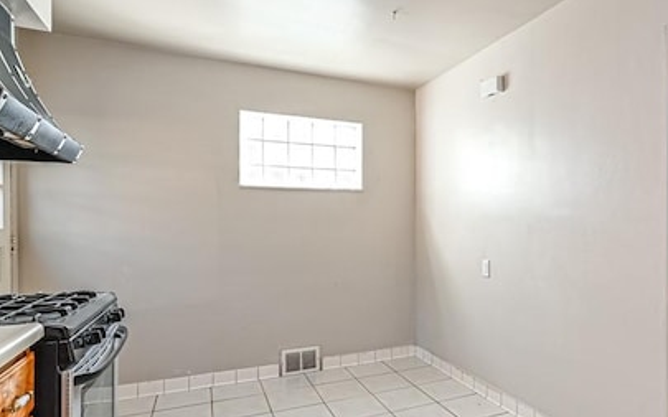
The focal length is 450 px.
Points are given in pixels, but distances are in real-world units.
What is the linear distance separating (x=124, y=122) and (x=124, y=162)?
277mm

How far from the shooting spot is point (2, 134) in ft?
5.96

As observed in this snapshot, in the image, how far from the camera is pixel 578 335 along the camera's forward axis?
222 centimetres

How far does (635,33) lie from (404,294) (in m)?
2.77

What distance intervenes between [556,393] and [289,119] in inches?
114

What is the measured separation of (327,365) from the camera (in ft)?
12.6

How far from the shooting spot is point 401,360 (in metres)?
3.97

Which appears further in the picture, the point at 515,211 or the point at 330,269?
the point at 330,269

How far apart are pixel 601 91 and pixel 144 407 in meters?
3.46

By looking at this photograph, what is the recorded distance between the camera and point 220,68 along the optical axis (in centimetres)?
374

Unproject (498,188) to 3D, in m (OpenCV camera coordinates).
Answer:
(1.15, -0.13, 2.98)

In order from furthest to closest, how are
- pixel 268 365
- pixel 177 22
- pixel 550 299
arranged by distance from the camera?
pixel 268 365 → pixel 177 22 → pixel 550 299

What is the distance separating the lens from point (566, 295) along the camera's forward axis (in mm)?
2325

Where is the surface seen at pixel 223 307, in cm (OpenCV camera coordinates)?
(-83, 79, 364)

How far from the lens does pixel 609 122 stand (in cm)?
210

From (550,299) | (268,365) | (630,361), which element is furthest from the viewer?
(268,365)

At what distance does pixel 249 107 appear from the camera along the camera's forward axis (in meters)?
3.79

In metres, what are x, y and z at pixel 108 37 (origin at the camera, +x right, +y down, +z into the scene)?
(-1.47, -1.13, 3.45)

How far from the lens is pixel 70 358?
154 centimetres

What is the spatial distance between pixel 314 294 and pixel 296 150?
4.00ft

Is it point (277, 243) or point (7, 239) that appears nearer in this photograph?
point (7, 239)

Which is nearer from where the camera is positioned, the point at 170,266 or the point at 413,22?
the point at 413,22

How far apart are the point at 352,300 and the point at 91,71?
253 cm
